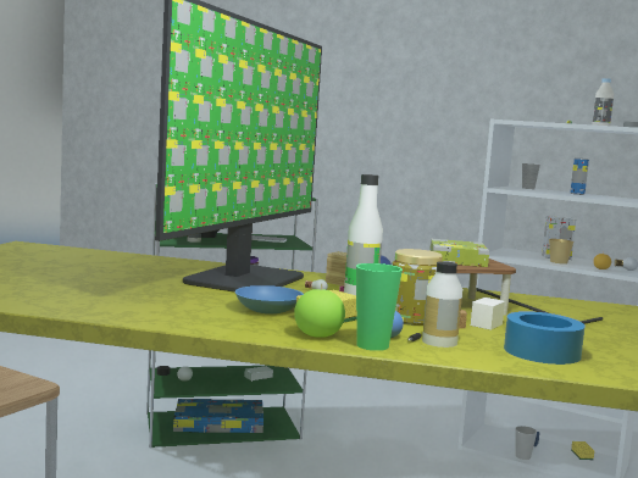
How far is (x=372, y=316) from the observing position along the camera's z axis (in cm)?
101.8

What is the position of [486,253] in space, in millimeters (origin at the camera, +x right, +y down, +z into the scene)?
(294, 25, 1281)

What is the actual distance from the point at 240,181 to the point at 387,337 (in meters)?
0.486

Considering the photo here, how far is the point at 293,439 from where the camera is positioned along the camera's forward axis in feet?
9.259

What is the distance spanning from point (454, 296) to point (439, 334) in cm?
6.0

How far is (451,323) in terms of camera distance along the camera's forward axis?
1.065 m

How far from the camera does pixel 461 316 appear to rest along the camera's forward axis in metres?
1.179

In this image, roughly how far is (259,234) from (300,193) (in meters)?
1.352

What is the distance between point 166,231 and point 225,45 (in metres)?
0.342

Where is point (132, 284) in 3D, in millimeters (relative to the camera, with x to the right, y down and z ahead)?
(-337, 83, 1346)

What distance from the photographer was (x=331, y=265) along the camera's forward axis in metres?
1.467

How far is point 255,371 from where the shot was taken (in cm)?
289.8

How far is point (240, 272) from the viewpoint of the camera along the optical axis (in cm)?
144.0

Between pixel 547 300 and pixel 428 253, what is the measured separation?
376mm

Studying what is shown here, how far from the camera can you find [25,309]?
3.717ft

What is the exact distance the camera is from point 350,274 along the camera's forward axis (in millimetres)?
1274

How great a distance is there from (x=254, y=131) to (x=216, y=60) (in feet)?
0.625

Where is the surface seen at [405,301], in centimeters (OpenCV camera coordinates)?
(13.9, 10.1, 117.5)
